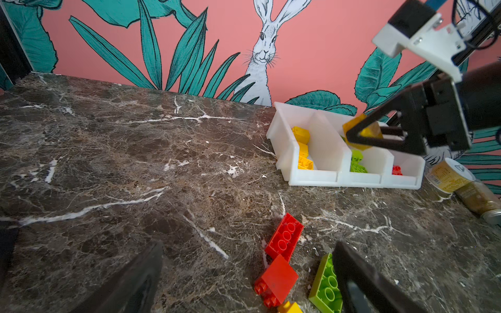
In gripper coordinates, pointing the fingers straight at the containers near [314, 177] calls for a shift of 13.0 cm to the right and 10.3 cm down.
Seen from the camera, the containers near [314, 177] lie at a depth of 33.1 cm.
